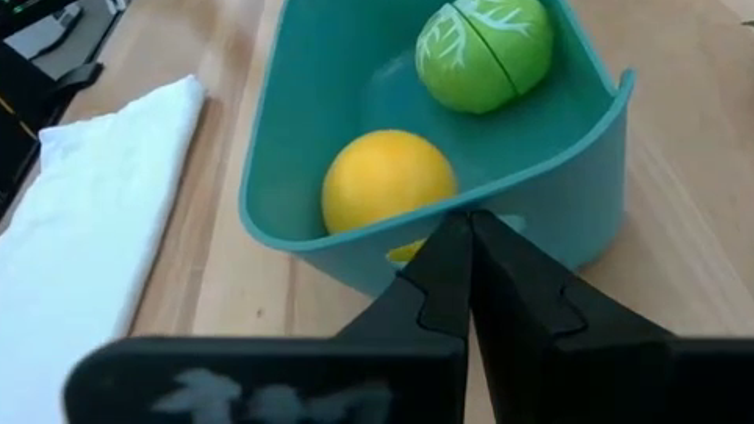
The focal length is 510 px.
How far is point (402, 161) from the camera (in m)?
0.148
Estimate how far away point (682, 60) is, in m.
0.186
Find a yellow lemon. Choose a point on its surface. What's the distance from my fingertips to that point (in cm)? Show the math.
Where the fingertips would meet: pixel (465, 231), depth ≈ 10.9 cm
Yellow lemon: pixel (391, 176), depth ≈ 14.5 cm
Forward = object depth - fingertip depth = 14.5 - 10.9 = 3.6 cm
Right of the fingertips ≈ -1.8 cm
Down from the fingertips ≈ -1.0 cm
Straight-line distance = √(forward² + right² + down²) = √(3.6² + (-1.8)² + (-1.0)²) = 4.1 cm
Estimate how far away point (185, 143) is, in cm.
27.9
